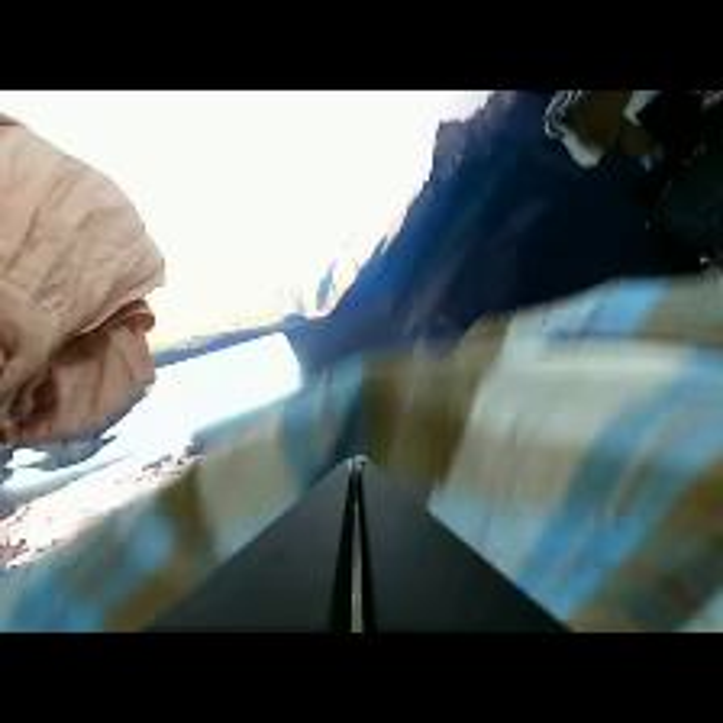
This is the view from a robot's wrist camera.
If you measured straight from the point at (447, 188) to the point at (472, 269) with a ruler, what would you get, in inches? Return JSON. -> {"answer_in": 4.1}
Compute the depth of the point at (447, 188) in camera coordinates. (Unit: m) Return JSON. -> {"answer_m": 0.890}
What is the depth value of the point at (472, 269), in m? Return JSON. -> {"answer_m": 0.858}
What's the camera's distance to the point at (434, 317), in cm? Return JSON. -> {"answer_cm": 81.1}
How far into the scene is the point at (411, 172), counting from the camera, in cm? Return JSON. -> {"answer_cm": 87.7}
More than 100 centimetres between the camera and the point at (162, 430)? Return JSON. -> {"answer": false}
